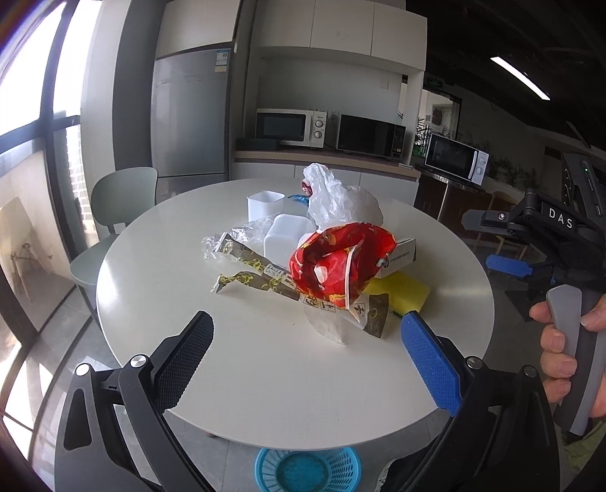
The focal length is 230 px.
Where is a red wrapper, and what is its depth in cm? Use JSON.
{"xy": [320, 257], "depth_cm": 21.6}
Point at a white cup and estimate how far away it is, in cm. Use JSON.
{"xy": [264, 204], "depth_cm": 39.1}
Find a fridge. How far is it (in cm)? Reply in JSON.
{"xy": [190, 111], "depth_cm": 100.8}
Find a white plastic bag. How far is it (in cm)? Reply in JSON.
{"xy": [335, 204], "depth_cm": 26.4}
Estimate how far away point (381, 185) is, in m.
1.320
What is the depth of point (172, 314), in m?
0.228
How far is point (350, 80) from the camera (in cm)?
142.6
